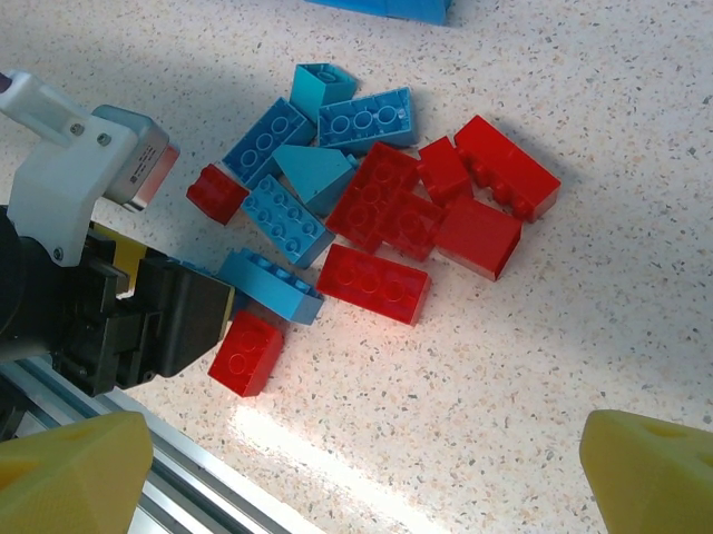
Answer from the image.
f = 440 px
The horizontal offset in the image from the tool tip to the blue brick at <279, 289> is 5.1 centimeters to the left.
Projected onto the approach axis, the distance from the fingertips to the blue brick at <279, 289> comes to 16.9 centimeters.
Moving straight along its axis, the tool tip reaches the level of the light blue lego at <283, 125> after 25.9 centimeters.
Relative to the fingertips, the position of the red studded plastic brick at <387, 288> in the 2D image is higher.
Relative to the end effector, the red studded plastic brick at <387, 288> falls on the right.
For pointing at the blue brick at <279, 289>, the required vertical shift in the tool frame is down.
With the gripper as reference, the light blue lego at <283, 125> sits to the left.
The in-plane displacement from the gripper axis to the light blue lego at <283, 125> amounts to 5.6 centimeters to the left and 2.8 centimeters up.
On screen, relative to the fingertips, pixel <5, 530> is lower.
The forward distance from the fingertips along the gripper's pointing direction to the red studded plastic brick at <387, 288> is 15.9 centimeters.
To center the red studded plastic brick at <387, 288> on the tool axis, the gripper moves 1.5 centimeters to the right and 5.1 centimeters down.
